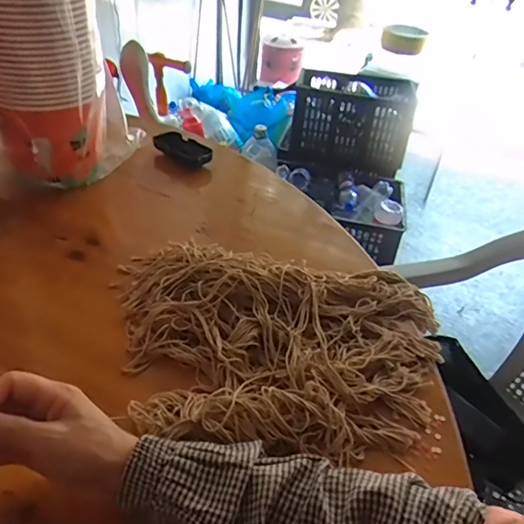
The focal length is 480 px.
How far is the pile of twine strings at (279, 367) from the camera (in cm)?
49.5
